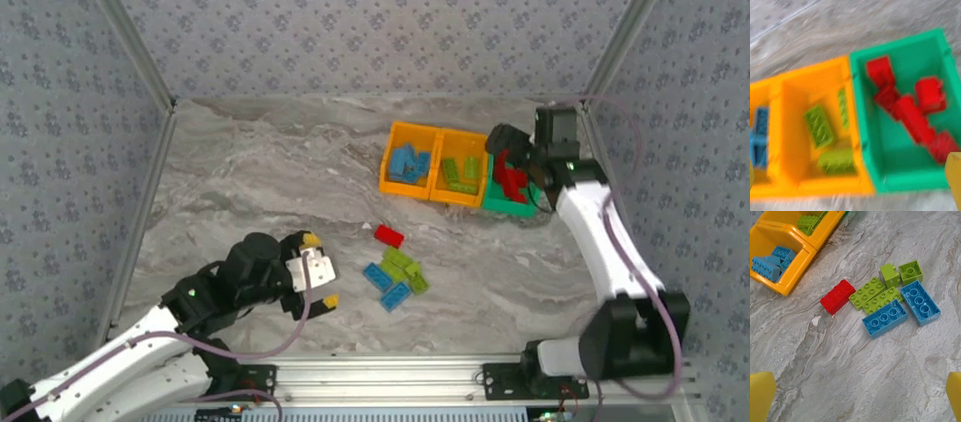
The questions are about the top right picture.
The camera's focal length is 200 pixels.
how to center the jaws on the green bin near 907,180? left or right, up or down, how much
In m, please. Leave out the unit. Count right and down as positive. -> 0.070, 0.124
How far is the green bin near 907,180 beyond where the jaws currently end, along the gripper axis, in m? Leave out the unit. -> 0.095
